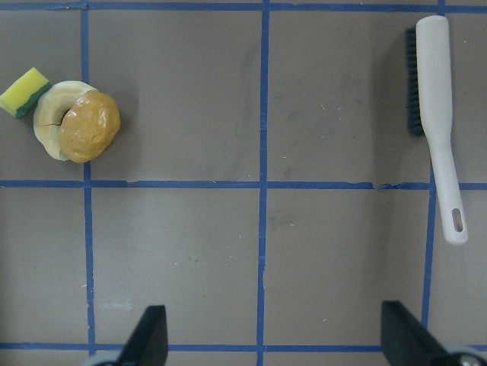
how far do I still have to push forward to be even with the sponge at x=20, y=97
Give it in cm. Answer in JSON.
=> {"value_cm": 28.7}
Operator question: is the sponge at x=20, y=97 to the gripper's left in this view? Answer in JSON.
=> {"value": true}
